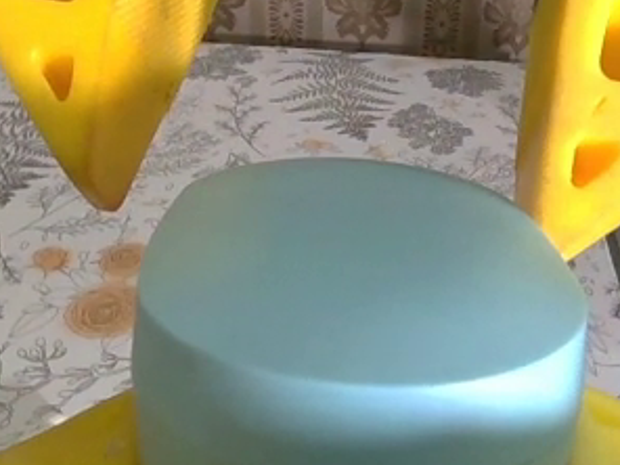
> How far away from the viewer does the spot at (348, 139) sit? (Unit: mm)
551
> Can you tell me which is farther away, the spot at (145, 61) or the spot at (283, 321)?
spot at (145, 61)
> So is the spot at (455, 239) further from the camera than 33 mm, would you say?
Yes
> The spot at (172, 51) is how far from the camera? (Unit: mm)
123
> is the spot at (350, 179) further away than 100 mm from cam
No
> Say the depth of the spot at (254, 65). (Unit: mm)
651
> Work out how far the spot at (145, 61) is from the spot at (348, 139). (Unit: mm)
444
